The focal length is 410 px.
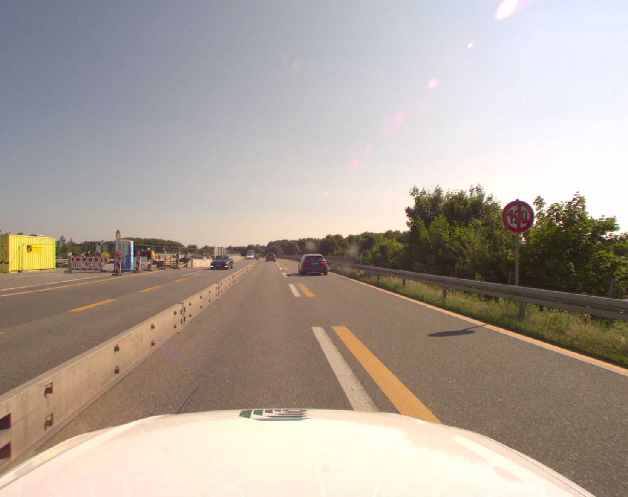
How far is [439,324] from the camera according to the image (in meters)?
9.18

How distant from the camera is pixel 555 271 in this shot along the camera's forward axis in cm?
1619

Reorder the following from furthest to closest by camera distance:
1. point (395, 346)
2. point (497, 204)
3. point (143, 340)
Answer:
point (497, 204) → point (395, 346) → point (143, 340)

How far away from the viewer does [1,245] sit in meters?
25.3

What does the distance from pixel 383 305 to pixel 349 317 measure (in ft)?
7.90

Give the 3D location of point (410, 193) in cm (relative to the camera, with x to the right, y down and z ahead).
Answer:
(660, -376, 2999)

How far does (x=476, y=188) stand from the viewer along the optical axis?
29.2m

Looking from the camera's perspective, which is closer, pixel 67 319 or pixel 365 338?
pixel 365 338

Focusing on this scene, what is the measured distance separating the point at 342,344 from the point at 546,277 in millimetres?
10953

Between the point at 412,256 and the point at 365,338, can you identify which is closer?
the point at 365,338

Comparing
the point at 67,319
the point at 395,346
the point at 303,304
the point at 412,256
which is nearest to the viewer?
the point at 395,346

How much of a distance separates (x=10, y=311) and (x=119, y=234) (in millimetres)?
18089

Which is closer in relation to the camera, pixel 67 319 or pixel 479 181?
pixel 67 319

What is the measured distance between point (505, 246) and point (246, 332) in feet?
47.5

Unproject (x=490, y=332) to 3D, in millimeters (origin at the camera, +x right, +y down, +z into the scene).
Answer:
(3269, 1568, 8205)

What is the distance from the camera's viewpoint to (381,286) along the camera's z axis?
18.4 m

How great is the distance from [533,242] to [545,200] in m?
2.08

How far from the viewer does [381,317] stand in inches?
394

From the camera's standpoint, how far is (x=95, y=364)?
13.3 ft

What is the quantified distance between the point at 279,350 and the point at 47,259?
31.3 meters

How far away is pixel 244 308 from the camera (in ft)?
37.8

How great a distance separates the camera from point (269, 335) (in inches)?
306

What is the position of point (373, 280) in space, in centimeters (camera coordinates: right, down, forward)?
(287, 158, 2142)
